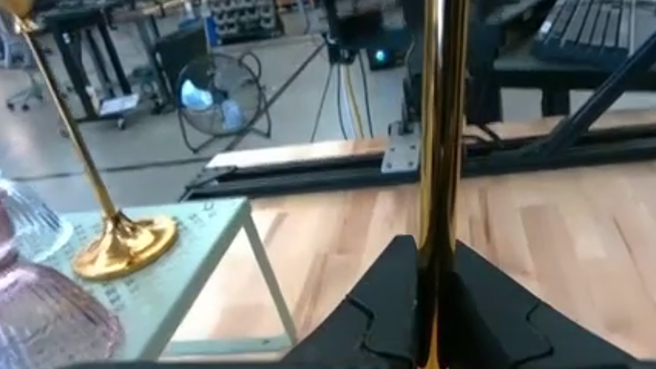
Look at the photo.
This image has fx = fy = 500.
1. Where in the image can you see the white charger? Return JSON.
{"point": null}
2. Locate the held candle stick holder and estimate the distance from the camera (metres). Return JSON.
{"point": [436, 121], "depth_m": 0.082}
